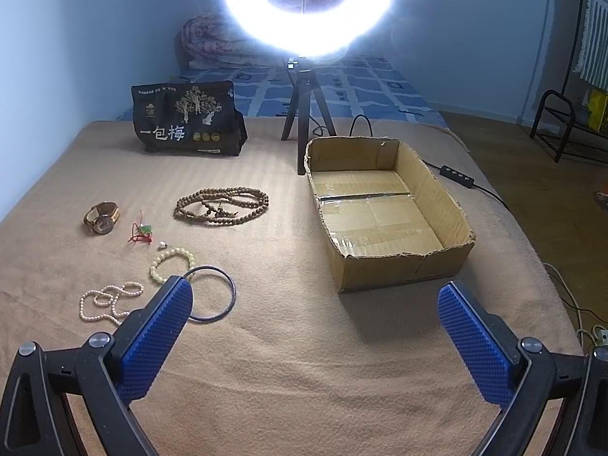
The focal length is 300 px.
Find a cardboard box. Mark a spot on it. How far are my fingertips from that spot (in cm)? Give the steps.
Where the fingertips would meet: at (315, 274), depth ≈ 12.9 cm
Cardboard box: at (394, 226), depth ≈ 40.9 cm
Ahead = object depth - fingertip depth = 40.9 - 12.9 = 28.0 cm
Right of the fingertips ≈ 11.5 cm
Down from the fingertips ≈ 1.2 cm
Total distance = sqrt(ahead^2 + right^2 + down^2) = sqrt(28.0^2 + 11.5^2 + 1.2^2) = 30.3 cm
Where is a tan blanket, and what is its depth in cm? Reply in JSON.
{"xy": [314, 385], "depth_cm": 23.6}
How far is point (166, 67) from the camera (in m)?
1.067
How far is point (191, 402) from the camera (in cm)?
20.8
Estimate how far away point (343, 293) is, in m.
0.323
